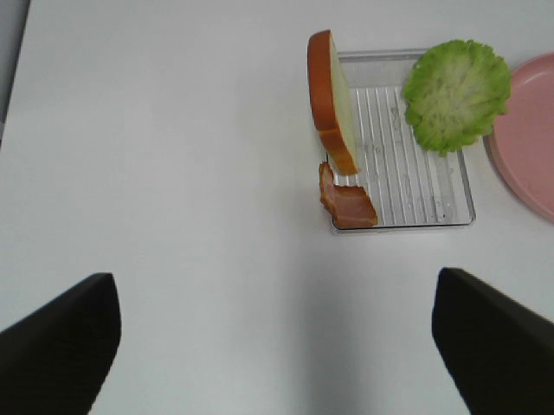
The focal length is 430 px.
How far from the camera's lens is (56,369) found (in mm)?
89

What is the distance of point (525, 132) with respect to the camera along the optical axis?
47.0 cm

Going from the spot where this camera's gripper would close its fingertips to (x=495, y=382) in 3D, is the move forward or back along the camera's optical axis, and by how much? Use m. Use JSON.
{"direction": "back", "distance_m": 0.028}

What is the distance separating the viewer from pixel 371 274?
1.401 ft

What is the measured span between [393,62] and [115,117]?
310mm

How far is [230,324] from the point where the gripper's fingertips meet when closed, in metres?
0.31

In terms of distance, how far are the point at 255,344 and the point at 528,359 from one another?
34.9 centimetres

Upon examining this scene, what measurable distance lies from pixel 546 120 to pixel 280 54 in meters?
0.31

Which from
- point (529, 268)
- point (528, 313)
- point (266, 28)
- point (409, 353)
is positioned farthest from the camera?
point (266, 28)

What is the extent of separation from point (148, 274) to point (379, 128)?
0.956 ft

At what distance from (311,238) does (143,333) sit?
0.19 metres

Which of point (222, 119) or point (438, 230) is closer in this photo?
point (438, 230)

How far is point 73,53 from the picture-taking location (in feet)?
1.66

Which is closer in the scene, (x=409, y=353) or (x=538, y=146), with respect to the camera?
(x=409, y=353)

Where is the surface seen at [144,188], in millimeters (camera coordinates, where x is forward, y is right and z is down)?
(453, -138, 0)

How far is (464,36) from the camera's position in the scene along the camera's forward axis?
520 mm

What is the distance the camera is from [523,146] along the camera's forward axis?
46.5 centimetres

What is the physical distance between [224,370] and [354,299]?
13.9 cm

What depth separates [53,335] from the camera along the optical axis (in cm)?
8.8

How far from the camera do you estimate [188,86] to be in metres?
0.49

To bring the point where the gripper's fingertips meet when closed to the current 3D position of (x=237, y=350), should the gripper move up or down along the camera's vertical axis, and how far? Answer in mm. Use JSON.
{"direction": "down", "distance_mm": 121}

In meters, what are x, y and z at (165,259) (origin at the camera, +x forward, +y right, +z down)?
(0.429, -0.110, 0.072)

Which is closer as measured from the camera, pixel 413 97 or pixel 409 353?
pixel 409 353

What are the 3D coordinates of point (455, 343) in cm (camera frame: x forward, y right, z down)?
(10.9, 4.6, 3.9)

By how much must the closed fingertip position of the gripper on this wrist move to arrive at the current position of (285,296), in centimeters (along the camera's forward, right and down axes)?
(29.8, 1.0, 7.5)

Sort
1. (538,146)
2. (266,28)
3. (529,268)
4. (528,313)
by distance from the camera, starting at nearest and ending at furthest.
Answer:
(528,313)
(529,268)
(538,146)
(266,28)

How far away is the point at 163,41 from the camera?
51.4 cm
